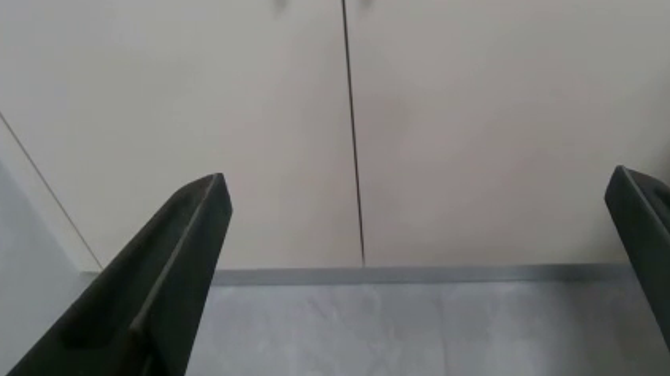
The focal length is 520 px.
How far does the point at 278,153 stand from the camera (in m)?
0.635

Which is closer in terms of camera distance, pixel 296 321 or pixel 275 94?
pixel 275 94

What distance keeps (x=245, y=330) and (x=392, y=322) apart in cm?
24.8

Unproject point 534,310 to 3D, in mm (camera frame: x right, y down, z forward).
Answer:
(337, 207, 823)

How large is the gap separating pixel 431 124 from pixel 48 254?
22.25 inches

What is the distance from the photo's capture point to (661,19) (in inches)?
19.08

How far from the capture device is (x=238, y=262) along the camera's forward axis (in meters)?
0.788

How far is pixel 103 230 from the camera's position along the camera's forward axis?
74.8cm

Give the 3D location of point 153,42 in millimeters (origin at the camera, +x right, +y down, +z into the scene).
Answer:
(-183, -148, 540)

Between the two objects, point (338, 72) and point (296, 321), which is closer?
point (338, 72)

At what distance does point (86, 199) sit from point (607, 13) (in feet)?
2.180

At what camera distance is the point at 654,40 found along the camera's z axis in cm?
50.0

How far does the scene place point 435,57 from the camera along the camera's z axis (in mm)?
533

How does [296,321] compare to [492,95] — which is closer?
[492,95]

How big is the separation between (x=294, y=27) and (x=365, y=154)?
180 millimetres

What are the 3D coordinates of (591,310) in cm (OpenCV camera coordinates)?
(43.3, 20.6, 80.9)

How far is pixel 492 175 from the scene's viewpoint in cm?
64.0

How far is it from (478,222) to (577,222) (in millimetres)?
142

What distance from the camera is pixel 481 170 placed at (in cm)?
63.5

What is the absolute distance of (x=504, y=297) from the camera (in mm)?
849

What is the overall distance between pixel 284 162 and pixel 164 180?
0.527ft
